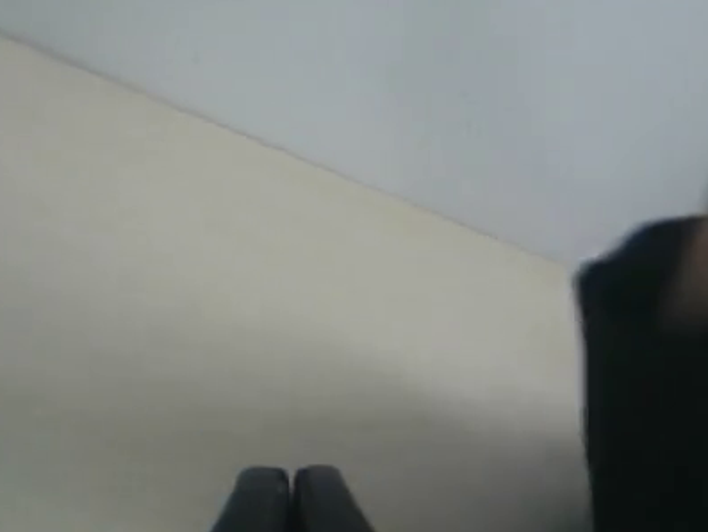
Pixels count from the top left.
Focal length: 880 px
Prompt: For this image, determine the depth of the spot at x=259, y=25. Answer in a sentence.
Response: The depth at the spot at x=259, y=25 is 25.9 inches.

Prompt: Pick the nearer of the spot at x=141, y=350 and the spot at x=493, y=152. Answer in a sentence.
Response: Weighing the spot at x=141, y=350 against the spot at x=493, y=152 for camera distance, the nearer is the spot at x=141, y=350.

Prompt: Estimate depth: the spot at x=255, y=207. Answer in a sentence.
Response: The spot at x=255, y=207 appears at a camera distance of 24.5 inches.

